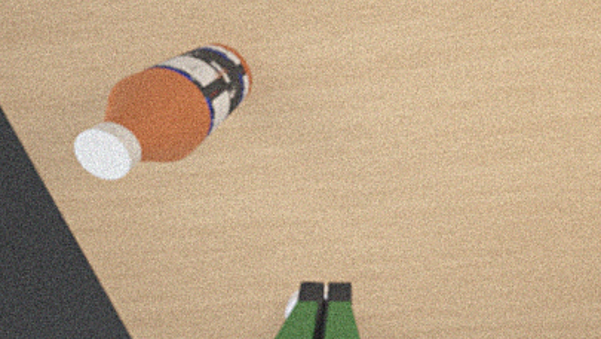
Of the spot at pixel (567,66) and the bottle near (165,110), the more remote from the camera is the spot at pixel (567,66).
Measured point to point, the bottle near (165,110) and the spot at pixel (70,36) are 0.23 m apart.
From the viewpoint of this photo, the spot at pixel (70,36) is 0.44 m away.
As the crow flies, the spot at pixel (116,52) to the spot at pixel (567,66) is 0.45 m.
